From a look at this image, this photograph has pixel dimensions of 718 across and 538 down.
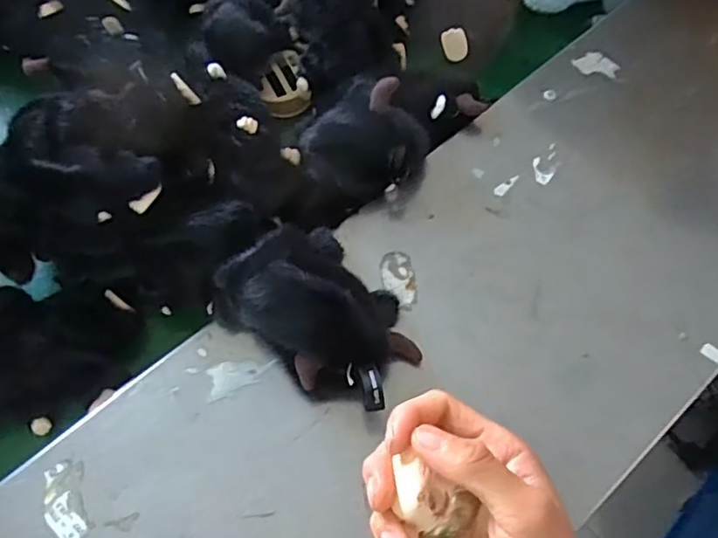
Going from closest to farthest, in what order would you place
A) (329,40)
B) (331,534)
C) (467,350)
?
(331,534) → (467,350) → (329,40)

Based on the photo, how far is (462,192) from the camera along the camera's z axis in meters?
0.442

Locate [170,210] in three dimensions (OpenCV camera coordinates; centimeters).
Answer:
(-12.6, -4.0, 40.9)

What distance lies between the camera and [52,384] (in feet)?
1.260

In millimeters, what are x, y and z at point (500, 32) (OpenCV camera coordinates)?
(123, -206, 532)

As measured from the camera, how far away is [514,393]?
373mm

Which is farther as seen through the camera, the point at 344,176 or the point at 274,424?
the point at 344,176

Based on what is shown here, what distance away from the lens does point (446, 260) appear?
0.415 m

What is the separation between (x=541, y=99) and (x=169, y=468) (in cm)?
37.7

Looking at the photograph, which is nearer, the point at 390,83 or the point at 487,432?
the point at 487,432

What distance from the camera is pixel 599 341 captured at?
0.384 metres

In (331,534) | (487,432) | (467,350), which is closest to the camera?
(487,432)

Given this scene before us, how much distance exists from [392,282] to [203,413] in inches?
5.74

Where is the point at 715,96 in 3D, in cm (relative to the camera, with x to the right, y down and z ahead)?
(27.5, -13.3, 47.1)

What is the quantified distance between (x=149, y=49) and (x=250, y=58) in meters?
0.078

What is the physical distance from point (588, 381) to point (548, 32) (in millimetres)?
329

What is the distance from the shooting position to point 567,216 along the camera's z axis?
0.435 metres

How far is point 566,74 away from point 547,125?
5.9 centimetres

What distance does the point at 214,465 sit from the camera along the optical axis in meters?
0.357

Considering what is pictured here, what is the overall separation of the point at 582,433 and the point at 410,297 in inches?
5.23

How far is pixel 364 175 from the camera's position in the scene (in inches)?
16.61

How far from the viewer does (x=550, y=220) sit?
0.431 metres
